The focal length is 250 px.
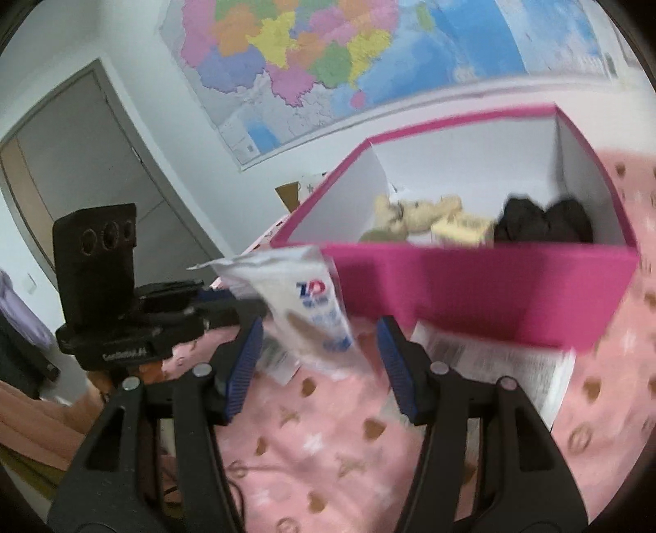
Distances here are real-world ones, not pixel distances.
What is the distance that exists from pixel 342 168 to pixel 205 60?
1.784 feet

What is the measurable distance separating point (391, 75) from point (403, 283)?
0.31 meters

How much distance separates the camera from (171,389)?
2.54 inches

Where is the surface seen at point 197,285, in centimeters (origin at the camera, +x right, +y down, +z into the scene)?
(-10.1, 2.4, 19.3)

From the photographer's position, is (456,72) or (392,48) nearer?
(456,72)

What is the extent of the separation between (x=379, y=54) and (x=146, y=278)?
145.2 cm

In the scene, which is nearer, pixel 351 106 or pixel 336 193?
pixel 336 193

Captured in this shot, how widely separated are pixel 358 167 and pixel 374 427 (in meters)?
0.31

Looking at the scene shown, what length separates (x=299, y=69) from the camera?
0.37m

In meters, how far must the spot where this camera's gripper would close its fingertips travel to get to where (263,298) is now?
0.04

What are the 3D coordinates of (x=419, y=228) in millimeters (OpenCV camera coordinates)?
(111, -32, 263)

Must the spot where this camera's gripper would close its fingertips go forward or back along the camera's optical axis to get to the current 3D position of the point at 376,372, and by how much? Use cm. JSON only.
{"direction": "forward", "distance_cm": 6.4}

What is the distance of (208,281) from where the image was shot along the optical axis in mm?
1438

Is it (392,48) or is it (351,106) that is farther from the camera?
(351,106)

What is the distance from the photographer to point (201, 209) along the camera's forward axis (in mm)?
1336

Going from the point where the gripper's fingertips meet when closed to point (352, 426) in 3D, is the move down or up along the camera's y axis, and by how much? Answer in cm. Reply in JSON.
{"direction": "down", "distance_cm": 9.5}

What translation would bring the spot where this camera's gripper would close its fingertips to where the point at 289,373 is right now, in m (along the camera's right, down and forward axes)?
(-0.030, 0.078, 0.102)

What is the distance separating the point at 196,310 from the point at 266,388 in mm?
141

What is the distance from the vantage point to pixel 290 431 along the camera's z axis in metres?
0.18

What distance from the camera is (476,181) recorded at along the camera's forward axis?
0.958ft

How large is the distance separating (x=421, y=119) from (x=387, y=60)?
104 millimetres

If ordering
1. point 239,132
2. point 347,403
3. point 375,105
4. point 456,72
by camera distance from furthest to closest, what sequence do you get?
point 239,132 > point 375,105 > point 456,72 > point 347,403

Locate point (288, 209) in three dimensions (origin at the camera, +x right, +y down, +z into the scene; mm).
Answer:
(-83, -133, 697)

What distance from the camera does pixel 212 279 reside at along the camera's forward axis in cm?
144.9

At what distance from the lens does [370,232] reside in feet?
0.82

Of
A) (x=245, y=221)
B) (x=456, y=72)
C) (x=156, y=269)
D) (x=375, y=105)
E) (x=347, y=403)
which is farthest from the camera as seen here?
(x=156, y=269)

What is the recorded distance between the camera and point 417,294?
0.522 feet
